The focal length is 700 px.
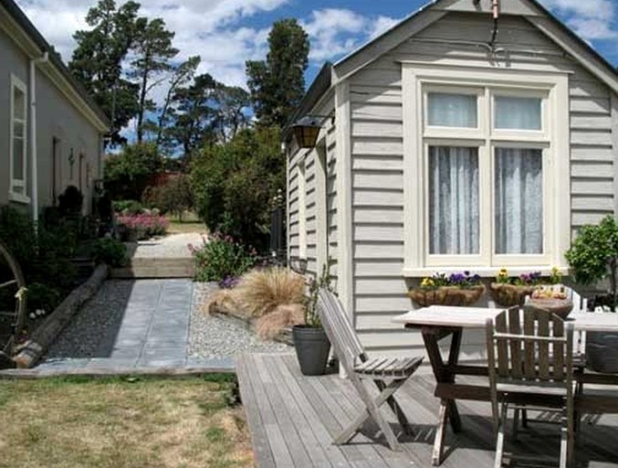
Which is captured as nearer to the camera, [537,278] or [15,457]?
[15,457]

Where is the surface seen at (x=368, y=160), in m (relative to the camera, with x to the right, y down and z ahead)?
(0.53, -0.66, 6.29)

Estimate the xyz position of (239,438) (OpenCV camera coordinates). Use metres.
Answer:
(-0.47, 1.39, 4.75)

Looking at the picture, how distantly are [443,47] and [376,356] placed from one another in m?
2.88

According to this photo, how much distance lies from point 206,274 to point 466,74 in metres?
6.50

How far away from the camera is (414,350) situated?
20.8ft

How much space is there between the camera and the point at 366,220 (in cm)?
627

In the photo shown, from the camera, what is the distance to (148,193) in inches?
1094

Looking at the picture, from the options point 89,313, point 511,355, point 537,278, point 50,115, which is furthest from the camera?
point 50,115

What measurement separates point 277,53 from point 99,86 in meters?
11.0

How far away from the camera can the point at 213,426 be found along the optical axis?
197 inches

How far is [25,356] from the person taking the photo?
6496 millimetres

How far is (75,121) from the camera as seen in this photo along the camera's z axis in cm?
1571

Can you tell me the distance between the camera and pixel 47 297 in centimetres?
834

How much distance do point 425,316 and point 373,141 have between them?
8.70ft

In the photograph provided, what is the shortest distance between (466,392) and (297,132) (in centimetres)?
404

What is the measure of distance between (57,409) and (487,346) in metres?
3.43

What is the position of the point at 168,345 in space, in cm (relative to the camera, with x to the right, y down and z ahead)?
(-152, 121, 757)

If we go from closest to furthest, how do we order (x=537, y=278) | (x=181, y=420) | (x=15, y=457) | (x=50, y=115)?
(x=15, y=457)
(x=181, y=420)
(x=537, y=278)
(x=50, y=115)

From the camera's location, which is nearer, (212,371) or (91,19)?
(212,371)

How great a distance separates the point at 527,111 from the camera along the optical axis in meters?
6.59

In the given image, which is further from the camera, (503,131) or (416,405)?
(503,131)

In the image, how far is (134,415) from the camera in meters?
5.25
